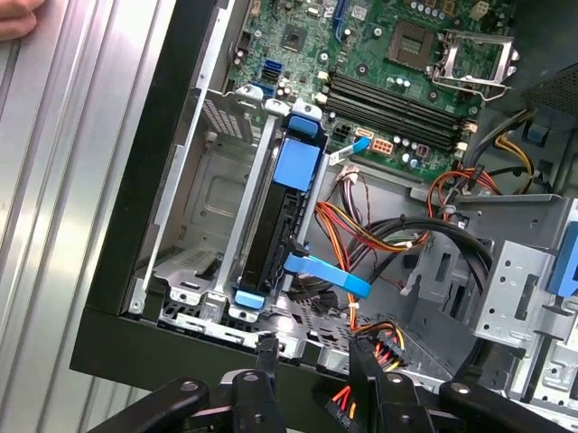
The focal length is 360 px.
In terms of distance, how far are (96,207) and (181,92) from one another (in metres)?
0.222

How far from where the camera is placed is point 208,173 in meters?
0.355

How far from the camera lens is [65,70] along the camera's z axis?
1.130 feet

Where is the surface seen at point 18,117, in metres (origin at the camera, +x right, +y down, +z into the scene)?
(-0.263, -0.100, 0.343)

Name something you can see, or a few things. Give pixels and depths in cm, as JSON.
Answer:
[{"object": "disk", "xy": [273, 221], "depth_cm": 21.0}, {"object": "drive cage", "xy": [194, 193], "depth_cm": 35.3}, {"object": "motherboard", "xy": [379, 54], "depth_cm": 34.4}, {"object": "case wall", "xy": [127, 346], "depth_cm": 18.8}]

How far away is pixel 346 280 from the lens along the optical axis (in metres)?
0.184

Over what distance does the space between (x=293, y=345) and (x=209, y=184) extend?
20.5 cm

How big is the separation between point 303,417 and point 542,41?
13.85 inches

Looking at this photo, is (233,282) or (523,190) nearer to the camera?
(233,282)

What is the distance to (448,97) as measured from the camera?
1.151 feet

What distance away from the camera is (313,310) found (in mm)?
319

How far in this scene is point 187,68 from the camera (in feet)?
0.601

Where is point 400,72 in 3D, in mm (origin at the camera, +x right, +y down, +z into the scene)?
(109, -145, 347)

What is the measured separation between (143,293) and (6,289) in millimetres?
255

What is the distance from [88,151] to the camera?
1.146 ft

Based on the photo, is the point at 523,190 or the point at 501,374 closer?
the point at 501,374

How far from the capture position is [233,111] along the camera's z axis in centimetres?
23.4
